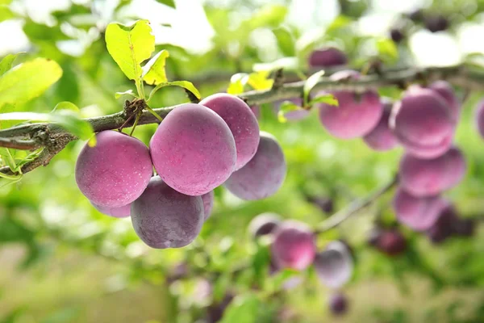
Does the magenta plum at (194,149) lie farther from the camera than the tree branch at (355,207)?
No.

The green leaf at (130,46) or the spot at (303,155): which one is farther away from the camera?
The spot at (303,155) sits farther back.

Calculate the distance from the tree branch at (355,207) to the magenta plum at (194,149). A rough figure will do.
My estimate is 14in.

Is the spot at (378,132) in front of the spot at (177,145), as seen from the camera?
No.

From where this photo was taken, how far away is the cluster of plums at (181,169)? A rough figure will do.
I'd estimate 12in.

